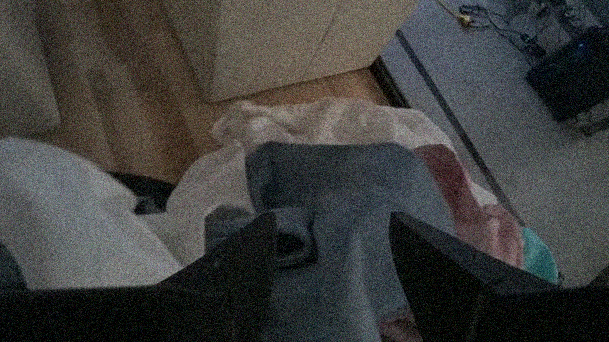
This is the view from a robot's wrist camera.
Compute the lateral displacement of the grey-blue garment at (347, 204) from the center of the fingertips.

0.012 m to the right

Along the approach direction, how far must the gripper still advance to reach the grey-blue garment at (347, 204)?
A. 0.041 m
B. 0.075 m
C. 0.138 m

B. 0.075 m

